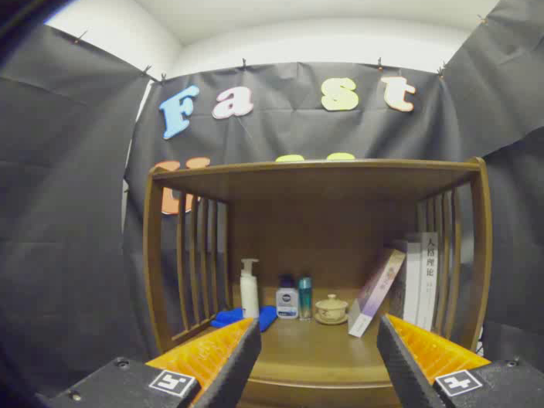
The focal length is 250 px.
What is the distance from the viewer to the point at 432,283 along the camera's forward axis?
0.406 metres

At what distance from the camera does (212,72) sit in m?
1.362

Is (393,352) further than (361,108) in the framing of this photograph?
No

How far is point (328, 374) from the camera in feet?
1.023

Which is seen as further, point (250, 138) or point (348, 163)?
point (250, 138)

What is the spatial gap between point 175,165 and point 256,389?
1.170m

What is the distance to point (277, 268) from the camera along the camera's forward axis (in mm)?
678

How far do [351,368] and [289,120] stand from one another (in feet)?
4.069

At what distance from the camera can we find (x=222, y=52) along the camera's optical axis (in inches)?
57.57

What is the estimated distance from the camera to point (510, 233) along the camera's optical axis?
0.588 meters

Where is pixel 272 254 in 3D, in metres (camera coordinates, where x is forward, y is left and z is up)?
(0.689, 0.001, -0.162)

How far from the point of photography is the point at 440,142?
3.578ft

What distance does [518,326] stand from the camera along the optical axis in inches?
16.81

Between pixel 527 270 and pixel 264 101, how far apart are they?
1511mm

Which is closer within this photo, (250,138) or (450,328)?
(450,328)

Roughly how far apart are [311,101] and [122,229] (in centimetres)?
124.7

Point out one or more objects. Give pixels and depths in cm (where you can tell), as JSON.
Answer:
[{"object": "wooden cabinet", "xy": [315, 195]}, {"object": "countertop", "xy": [315, 353], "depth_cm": 39.8}, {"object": "lidded cup", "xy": [331, 309], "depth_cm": 54.0}, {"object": "curved drawer", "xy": [304, 402], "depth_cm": 27.1}]

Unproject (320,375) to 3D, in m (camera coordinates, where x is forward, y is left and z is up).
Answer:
(0.309, -0.062, -0.324)
